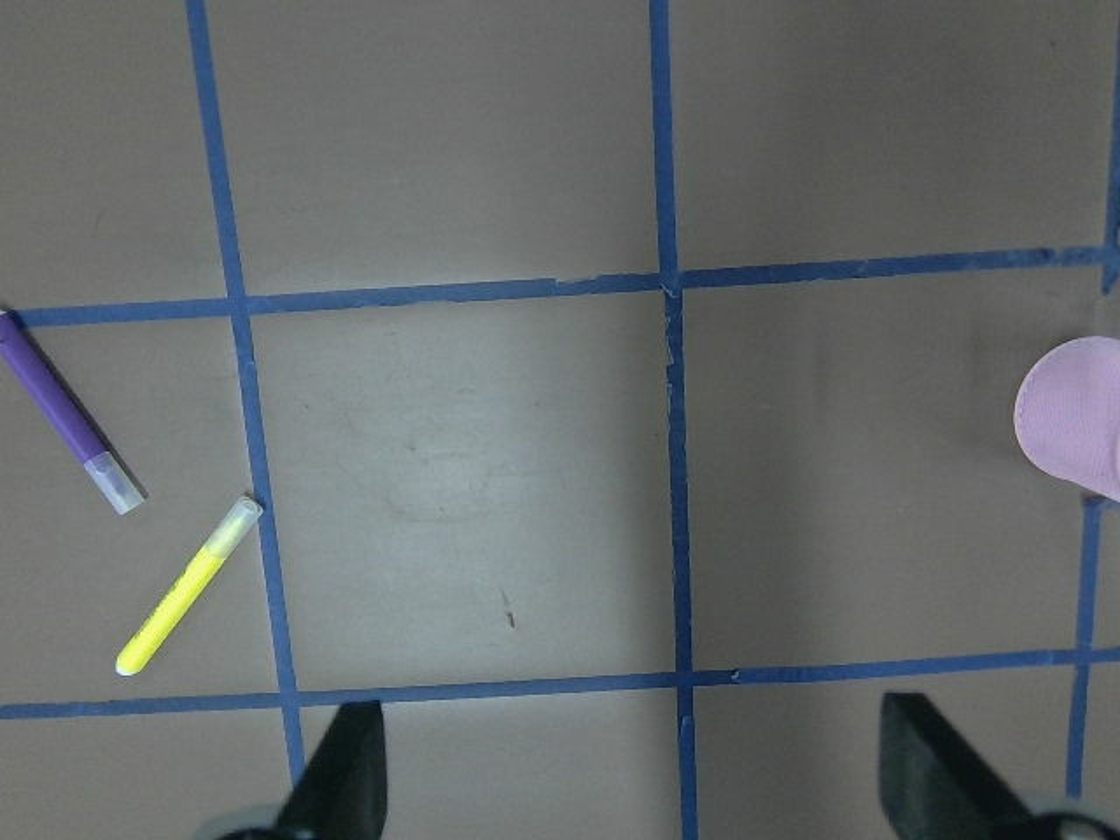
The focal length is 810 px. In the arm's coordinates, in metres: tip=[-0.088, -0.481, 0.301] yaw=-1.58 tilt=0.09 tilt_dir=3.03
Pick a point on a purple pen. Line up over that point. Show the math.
Purple pen: at (18, 350)
Going straight down, the gripper lands at: (591, 421)
Error right in the image ≈ -0.319 m
Error up in the image ≈ 0.044 m
Image right, in the arm's axes = (cos(yaw), sin(yaw)) = (cos(-1.58), sin(-1.58)) = (-0.009, -1.000)
Image up, in the arm's axes = (-sin(yaw), cos(yaw)) = (1.000, -0.009)
Move = error right · image right + error up · image up = -0.319 · (-0.009, -1.000) + 0.044 · (1.000, -0.009) = (0.047, 0.319) m
New position = tip + move = (-0.088, -0.481) + (0.047, 0.319) = (-0.041, -0.162) m
Distance to move = √(0.047² + 0.319²) = 0.322 m
Lined up before moving (within 0.02 m)? 0.322 ≥ 0.02, so no
